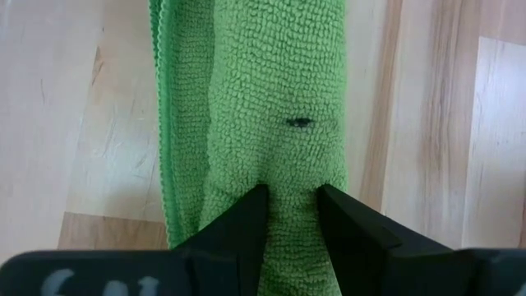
<question>Is the green towel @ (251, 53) at a distance of less than 2.9 in from the tips of the gripper fingers?
Options: Yes | No</question>
<answer>Yes</answer>
